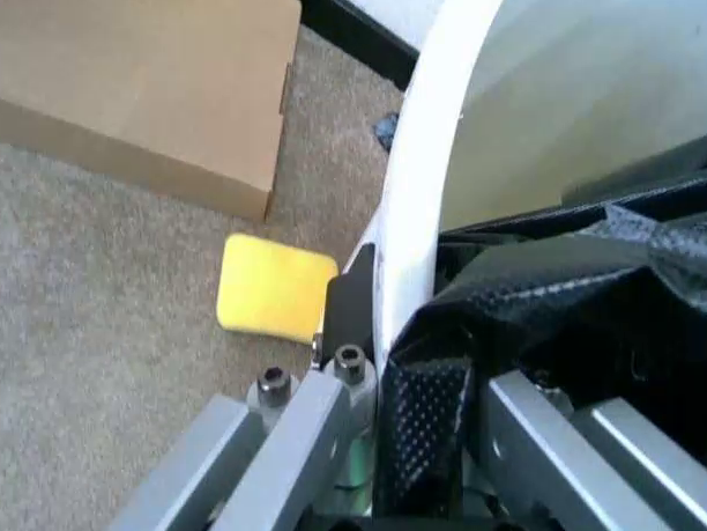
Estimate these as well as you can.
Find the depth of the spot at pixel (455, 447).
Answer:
about 3.3 inches
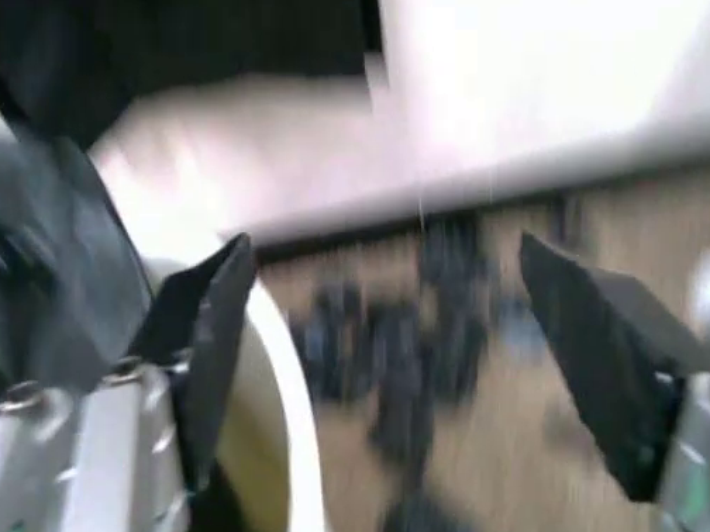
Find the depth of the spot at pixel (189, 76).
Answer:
about 13.8 inches
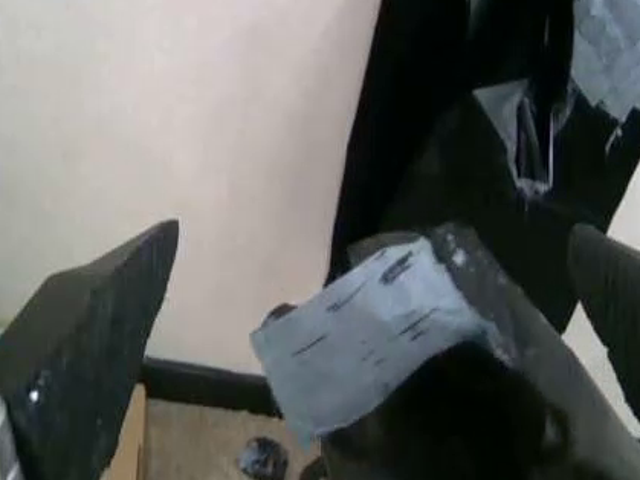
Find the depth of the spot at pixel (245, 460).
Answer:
about 25.2 inches
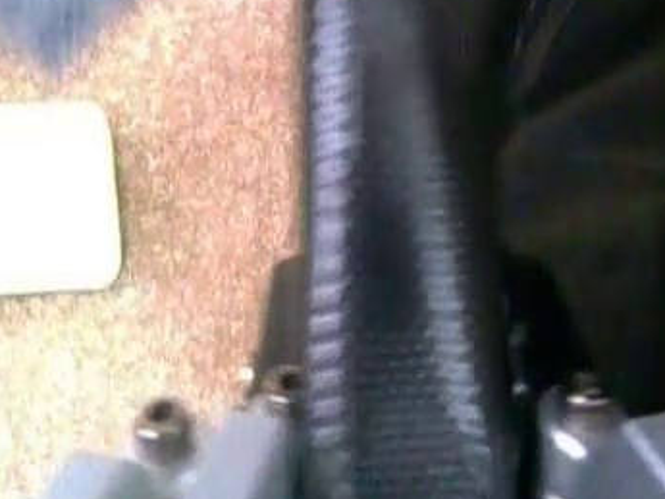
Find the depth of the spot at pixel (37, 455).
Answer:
about 11.5 inches
